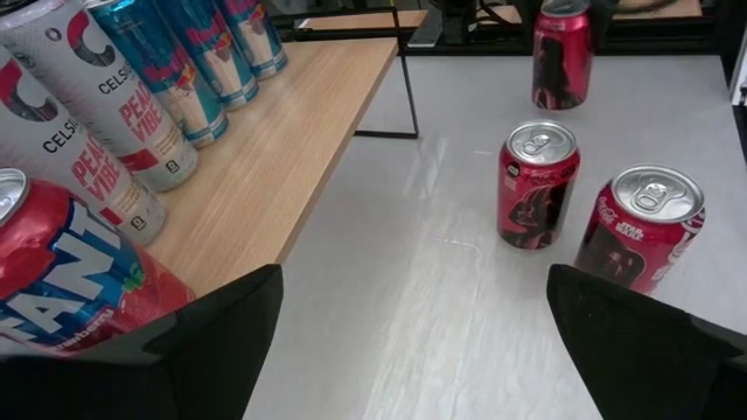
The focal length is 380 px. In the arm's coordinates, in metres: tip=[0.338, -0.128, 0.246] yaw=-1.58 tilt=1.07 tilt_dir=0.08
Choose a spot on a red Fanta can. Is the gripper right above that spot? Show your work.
Red Fanta can: pixel (86, 287)
Going straight down, the gripper lands: below the image
Offset right in the image ≈ -0.140 m
Offset up in the image ≈ 0.023 m
Image right, in the arm's axes = (cos(yaw), sin(yaw)) = (cos(-1.58), sin(-1.58)) = (-0.009, -1.000)
Image up, in the arm's axes = (-sin(yaw), cos(yaw)) = (1.000, -0.009)
Move = offset right * image right + offset up * image up = -0.140 * (-0.009, -1.000) + 0.023 * (1.000, -0.009) = (0.024, 0.140) m
Goal = tip + move = (0.338, -0.128) + (0.024, 0.140) = (0.362, 0.012) m
Length of the move = sqrt(0.024^2 + 0.140^2) = 0.142 m
Lined up (within 0.02 m)? 0.142 >= 0.02, so no
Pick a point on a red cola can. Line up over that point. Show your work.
Red cola can: pixel (540, 156)
Going straight down, the gripper lands: below the image
Offset right in the image ≈ 0.100 m
Offset up in the image ≈ 0.173 m
Image right, in the arm's axes = (cos(yaw), sin(yaw)) = (cos(-1.58), sin(-1.58)) = (-0.009, -1.000)
Image up, in the arm's axes = (-sin(yaw), cos(yaw)) = (1.000, -0.009)
Move = offset right * image right + offset up * image up = 0.100 * (-0.009, -1.000) + 0.173 * (1.000, -0.009) = (0.172, -0.102) m
Goal = tip + move = (0.338, -0.128) + (0.172, -0.102) = (0.510, -0.230) m
Length of the move = sqrt(0.172^2 + (-0.102)^2) = 0.200 m
Lined up before moving (within 0.02 m)? 0.200 >= 0.02, so no
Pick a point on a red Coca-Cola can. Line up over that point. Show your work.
Red Coca-Cola can: pixel (647, 221)
Going straight down, the gripper lands: below the image
Offset right in the image ≈ 0.151 m
Offset up in the image ≈ 0.102 m
Image right, in the arm's axes = (cos(yaw), sin(yaw)) = (cos(-1.58), sin(-1.58)) = (-0.009, -1.000)
Image up, in the arm's axes = (-sin(yaw), cos(yaw)) = (1.000, -0.009)
Move = offset right * image right + offset up * image up = 0.151 * (-0.009, -1.000) + 0.102 * (1.000, -0.009) = (0.101, -0.152) m
Goal = tip + move = (0.338, -0.128) + (0.101, -0.152) = (0.439, -0.280) m
Length of the move = sqrt(0.101^2 + (-0.152)^2) = 0.182 m
Lined up before moving (within 0.02 m)? 0.182 >= 0.02, so no
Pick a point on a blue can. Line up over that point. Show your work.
Blue can: pixel (258, 25)
Going straight down, the gripper lands: below the image
Offset right in the image ≈ -0.141 m
Offset up in the image ≈ 0.338 m
Image right, in the arm's axes = (cos(yaw), sin(yaw)) = (cos(-1.58), sin(-1.58)) = (-0.009, -1.000)
Image up, in the arm's axes = (-sin(yaw), cos(yaw)) = (1.000, -0.009)
Move = offset right * image right + offset up * image up = -0.141 * (-0.009, -1.000) + 0.338 * (1.000, -0.009) = (0.339, 0.138) m
Goal = tip + move = (0.338, -0.128) + (0.339, 0.138) = (0.677, 0.010) m
Length of the move = sqrt(0.339^2 + 0.138^2) = 0.366 m
Lined up before moving (within 0.02 m)? 0.366 >= 0.02, so no
